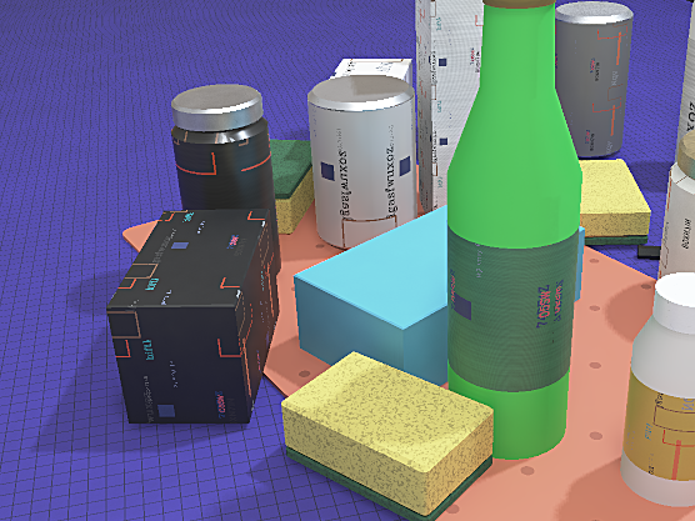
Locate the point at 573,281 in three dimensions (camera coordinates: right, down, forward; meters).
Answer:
(0.103, 0.010, 0.428)

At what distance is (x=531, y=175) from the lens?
0.392 metres

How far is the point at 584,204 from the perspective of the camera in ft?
2.142

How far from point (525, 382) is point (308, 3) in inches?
43.56

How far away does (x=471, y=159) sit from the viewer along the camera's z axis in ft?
1.318

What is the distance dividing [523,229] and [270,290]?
0.205 meters

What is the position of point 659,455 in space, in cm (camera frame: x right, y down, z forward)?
(13.7, 8.6, 41.3)

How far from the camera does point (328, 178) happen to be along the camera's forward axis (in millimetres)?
644

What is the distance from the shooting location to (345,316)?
0.509 m

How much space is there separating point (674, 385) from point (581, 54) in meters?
0.432

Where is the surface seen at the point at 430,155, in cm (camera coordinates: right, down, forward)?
(5.8, -7.4, 66.0)

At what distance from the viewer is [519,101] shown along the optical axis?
388mm

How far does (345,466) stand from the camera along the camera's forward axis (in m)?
0.437

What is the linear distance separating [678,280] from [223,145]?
0.930ft

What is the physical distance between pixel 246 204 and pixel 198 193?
1.22 inches

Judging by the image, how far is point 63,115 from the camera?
0.995 metres

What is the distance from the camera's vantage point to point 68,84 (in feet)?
3.615

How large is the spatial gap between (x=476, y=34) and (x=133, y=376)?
12.35 inches
